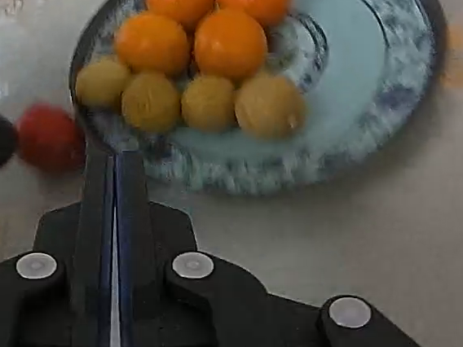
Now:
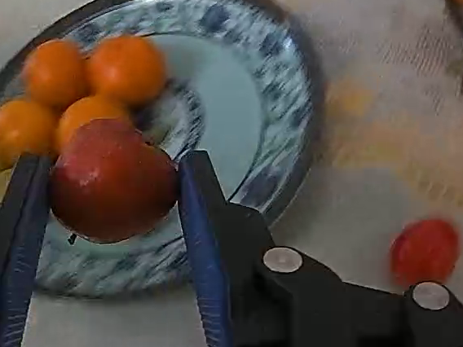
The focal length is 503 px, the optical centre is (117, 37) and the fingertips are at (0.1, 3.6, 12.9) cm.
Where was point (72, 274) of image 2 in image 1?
[219, 177]
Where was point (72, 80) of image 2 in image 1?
out of view
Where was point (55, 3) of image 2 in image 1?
out of view
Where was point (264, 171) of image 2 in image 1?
[395, 86]
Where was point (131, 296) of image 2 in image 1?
[285, 196]
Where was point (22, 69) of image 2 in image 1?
out of view
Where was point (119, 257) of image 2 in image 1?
[265, 160]
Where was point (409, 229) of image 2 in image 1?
out of view
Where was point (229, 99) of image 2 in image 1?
[351, 26]
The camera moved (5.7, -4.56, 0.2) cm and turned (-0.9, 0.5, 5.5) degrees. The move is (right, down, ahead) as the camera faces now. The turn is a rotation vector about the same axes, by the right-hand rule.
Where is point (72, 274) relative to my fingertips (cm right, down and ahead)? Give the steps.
In image 1: (219, 177)
Lens distortion: large, but it has little effect on this depth
With the camera's turn undone = (219, 177) rotated by (0.9, -0.5, -5.5) degrees = (227, 158)
Shift in x = 227 - 72 = 155 px
Pixels from centre = 227 - 117 = 110 px
Depth = (focal length * move right - pixels from centre * move ahead) / shift = (503 * 5.7 - 110 * 0.2) / 155 = (2867.1 - 22) / 155 = 2845.1 / 155 = 18.4 cm
Right of the camera ~ -1.8 cm
Down from the camera ~ 9.4 cm
From the fingertips = (right, down, depth) - fingertips = (-1.8, 9.4, 18.4) - (0.1, 3.6, 12.9) = (-1.9, 5.8, 5.5) cm
Would the fingertips close on that exact spot? no
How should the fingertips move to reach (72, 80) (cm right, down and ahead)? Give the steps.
In image 1: out of view, so can't triangulate
Estimated depth ~ 23.4 cm
Right of the camera = (x - centre x) * depth / focal length = (72 - 117) * 23.4 / 503 = -2.1 cm
Down from the camera = (y - centre y) * depth / focal length = (80 - 37) * 23.4 / 503 = 2.0 cm
From the fingertips = (right, down, depth) - fingertips = (-2.1, 2.0, 23.4) - (0.1, 3.6, 12.9) = (-2.2, -1.6, 10.5) cm
Would the fingertips close on that exact spot? no
